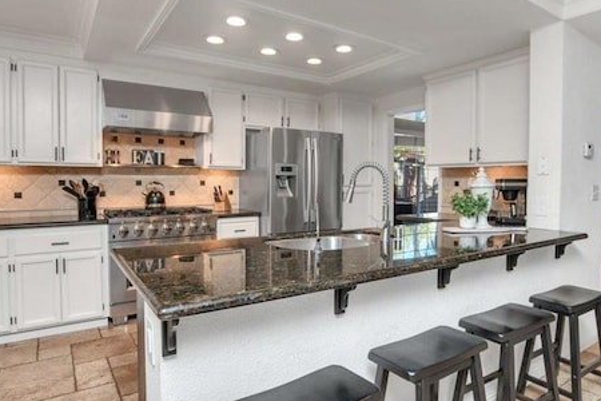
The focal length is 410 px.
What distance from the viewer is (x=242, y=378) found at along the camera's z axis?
1.48 m

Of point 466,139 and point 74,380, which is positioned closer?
point 74,380

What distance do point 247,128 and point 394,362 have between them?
3.54 metres

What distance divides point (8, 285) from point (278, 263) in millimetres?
2786

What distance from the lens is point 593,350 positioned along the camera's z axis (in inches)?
115

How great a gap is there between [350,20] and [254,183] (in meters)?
2.22

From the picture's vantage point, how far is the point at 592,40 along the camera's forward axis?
9.50 ft

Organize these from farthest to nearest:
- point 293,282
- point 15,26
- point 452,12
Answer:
point 15,26 → point 452,12 → point 293,282

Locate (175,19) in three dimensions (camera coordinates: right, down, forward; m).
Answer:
(-0.87, -1.28, 2.98)

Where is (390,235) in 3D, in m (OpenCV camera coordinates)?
(0.53, 0.20, 2.37)

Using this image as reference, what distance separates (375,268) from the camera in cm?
151

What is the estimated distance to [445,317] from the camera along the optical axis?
204 cm

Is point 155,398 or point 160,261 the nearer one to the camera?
point 155,398

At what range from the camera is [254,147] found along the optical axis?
4608 mm

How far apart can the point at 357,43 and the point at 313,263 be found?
2.37m

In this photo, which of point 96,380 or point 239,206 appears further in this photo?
point 239,206

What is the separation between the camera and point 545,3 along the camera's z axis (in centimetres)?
251

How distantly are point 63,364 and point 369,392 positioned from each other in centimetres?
260

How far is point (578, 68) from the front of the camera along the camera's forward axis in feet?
9.13

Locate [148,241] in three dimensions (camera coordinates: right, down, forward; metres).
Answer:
(-1.32, 0.35, 3.80)

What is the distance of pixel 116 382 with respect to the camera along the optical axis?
8.97 feet

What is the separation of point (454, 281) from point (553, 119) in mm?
1521

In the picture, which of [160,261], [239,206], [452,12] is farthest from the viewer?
[239,206]
